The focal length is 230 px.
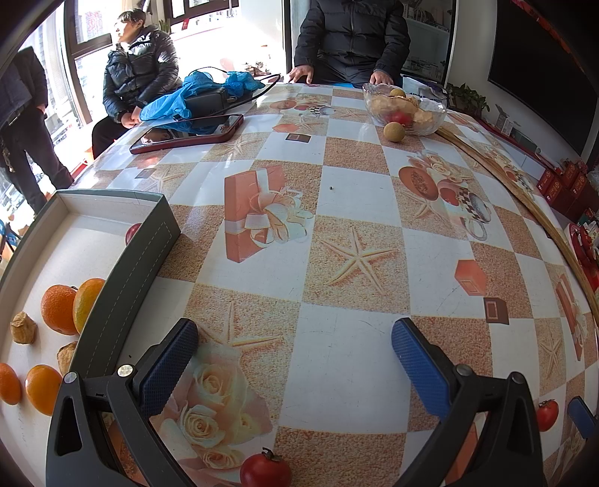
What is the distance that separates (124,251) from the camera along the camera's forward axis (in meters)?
0.101

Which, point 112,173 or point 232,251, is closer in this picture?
point 232,251

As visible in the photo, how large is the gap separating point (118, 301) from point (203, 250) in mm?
65

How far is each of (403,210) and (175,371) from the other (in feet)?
0.589

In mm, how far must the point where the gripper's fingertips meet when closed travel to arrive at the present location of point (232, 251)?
55

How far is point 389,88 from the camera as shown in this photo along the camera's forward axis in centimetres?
26.6

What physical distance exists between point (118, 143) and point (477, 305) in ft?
1.641

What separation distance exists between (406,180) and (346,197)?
70mm

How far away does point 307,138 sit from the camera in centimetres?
22.8

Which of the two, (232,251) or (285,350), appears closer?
(285,350)

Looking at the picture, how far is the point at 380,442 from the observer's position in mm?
76

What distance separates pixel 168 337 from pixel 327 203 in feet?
0.442

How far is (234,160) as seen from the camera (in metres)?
0.204

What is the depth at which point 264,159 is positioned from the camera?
20.3cm

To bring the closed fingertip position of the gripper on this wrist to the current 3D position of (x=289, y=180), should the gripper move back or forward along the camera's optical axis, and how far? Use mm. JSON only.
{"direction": "forward", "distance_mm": 51}

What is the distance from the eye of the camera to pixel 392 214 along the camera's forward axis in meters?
0.159

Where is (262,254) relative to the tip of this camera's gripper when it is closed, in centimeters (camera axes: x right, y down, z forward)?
(-1.9, -3.5, 0.8)

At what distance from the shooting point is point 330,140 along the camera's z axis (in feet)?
0.740

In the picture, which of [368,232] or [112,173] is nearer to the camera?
[368,232]

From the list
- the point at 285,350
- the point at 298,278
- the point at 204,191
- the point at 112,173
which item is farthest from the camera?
the point at 112,173

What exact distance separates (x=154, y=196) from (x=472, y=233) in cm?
24.3

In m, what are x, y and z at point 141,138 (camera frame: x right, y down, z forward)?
(-0.224, -0.172, 0.252)

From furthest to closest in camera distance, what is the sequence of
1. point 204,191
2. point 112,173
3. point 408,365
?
point 112,173
point 204,191
point 408,365

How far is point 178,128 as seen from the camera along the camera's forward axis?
0.256 metres

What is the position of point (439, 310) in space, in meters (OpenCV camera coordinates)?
(0.087, 0.033, 0.114)

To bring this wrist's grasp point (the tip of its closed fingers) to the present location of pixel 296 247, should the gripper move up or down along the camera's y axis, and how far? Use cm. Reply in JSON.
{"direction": "up", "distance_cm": 4.0}

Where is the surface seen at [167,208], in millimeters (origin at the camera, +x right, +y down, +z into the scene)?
(-81, -31, 131)
